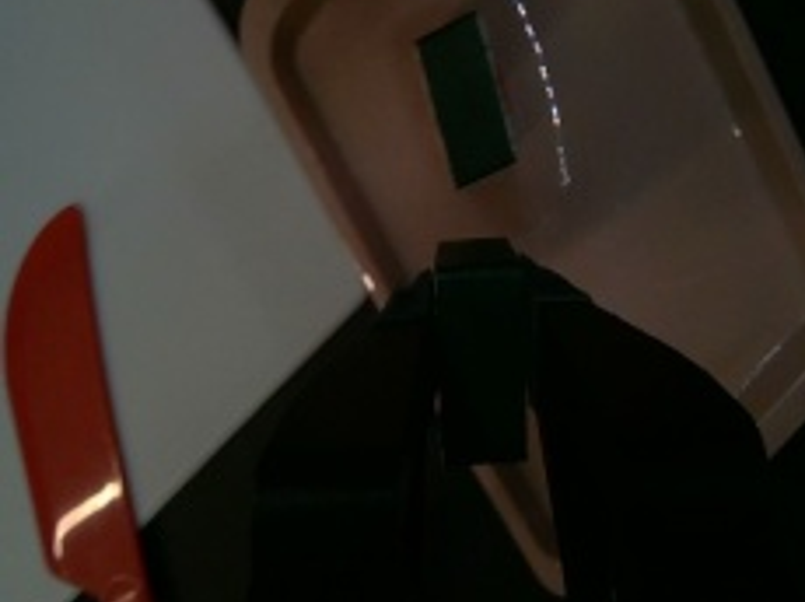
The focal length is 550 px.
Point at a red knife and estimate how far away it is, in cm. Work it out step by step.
Location: (82, 449)
Edge pixels: (27, 459), (116, 442)
Size in pixels = √((116 - 27)² + (459 - 442)²) = 91 px
Real size ≈ 3.6 cm
Depth = focal length × real size / size in pixels = 550 × 3.6 / 91 = 21.8 cm
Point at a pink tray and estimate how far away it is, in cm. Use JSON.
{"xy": [698, 169], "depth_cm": 20.1}
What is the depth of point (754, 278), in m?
0.204
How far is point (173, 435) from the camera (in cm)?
21.1
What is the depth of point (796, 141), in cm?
19.1
